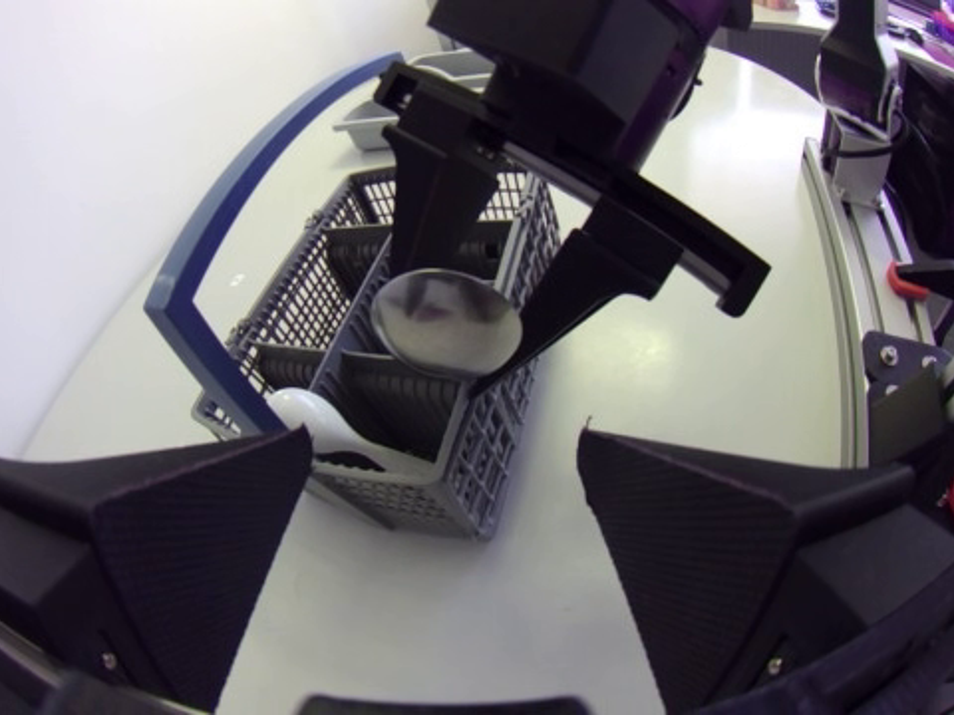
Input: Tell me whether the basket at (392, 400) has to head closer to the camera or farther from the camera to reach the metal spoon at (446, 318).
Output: closer
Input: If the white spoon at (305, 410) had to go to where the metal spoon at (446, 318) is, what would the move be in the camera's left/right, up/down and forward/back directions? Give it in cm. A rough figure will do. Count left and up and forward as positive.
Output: [-6, 4, -6]
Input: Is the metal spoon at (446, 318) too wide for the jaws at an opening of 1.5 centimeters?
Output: Yes
